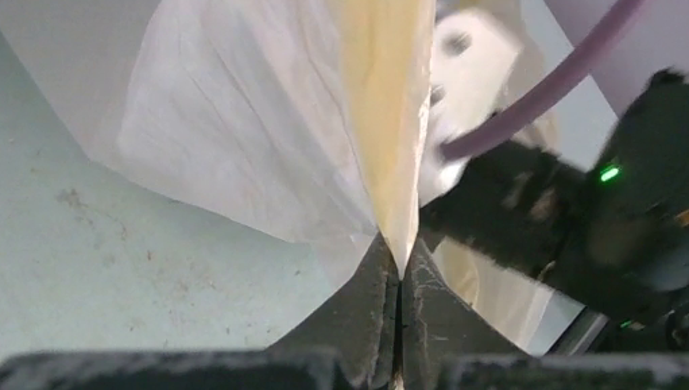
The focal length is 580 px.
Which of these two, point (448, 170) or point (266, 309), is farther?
point (266, 309)

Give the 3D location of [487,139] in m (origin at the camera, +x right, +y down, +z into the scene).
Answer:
(0.046, -0.018, 0.180)

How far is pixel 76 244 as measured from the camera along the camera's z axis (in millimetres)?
330

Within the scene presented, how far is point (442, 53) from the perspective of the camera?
0.176 m

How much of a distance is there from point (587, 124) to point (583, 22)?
5.92 inches

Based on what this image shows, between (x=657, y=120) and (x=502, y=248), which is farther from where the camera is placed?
(x=502, y=248)

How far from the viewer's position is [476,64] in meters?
0.182

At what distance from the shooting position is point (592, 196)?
19.5 cm

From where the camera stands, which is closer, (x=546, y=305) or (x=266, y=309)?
(x=266, y=309)

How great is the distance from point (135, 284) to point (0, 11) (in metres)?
0.178

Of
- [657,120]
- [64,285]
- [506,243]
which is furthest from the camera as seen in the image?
[64,285]

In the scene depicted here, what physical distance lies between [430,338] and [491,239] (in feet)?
0.570

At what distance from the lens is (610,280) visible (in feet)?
0.726

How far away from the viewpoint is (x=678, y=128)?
6.69 inches

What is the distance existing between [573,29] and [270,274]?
0.548m

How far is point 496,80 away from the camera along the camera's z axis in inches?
7.39

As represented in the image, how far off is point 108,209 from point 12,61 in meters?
0.102

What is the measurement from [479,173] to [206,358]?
0.217 metres

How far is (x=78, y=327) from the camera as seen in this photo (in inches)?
12.47

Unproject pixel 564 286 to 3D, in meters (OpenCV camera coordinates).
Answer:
(0.095, 0.040, 0.243)

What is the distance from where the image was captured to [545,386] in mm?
32

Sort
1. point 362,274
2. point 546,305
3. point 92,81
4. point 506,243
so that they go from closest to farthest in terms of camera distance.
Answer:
point 362,274 < point 506,243 < point 92,81 < point 546,305

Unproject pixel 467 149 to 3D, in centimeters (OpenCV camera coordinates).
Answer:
(4.0, -1.5, 18.2)
